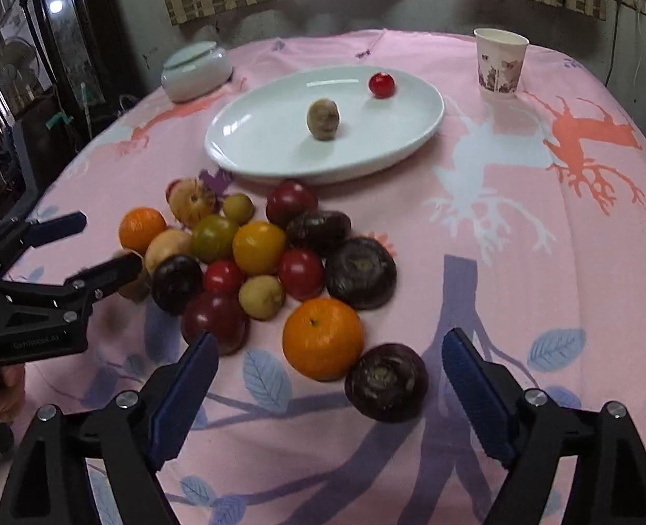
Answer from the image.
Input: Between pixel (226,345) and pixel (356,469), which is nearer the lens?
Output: That's pixel (356,469).
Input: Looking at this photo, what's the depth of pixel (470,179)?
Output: Roughly 24.4 centimetres from the viewpoint.
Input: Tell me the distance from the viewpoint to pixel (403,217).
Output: I'd estimate 23.4 centimetres.
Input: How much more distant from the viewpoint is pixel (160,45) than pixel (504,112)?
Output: 78.3 centimetres more distance.
